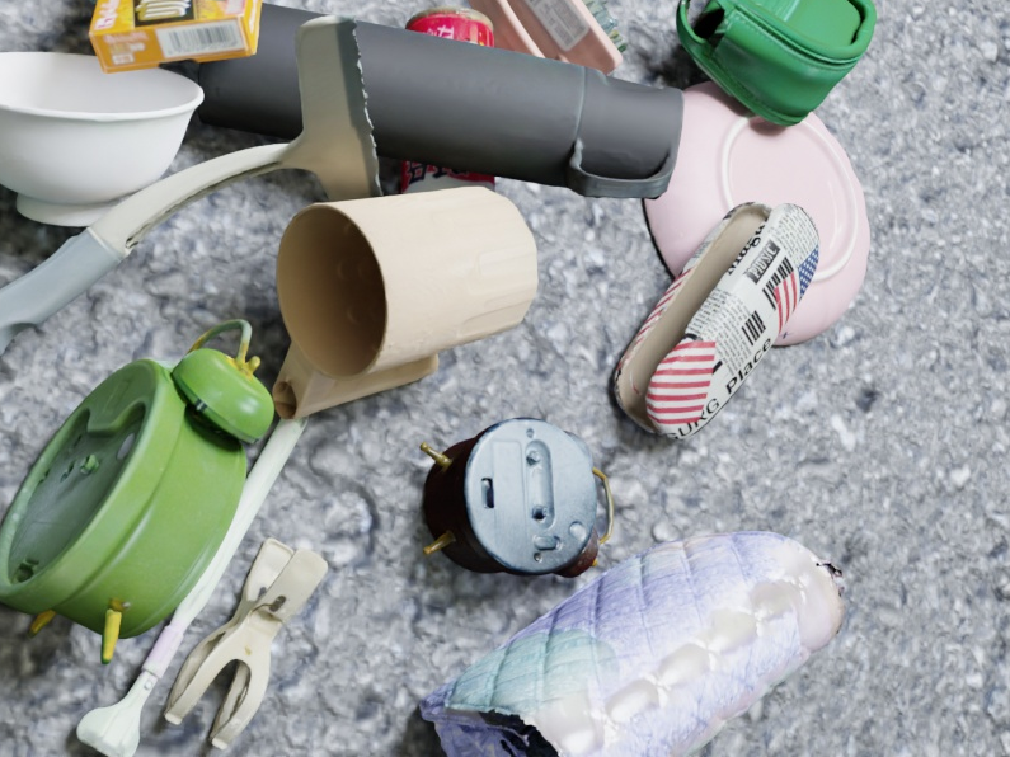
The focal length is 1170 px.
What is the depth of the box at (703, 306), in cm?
69.8
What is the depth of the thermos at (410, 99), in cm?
59.6
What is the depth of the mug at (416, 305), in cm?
58.4
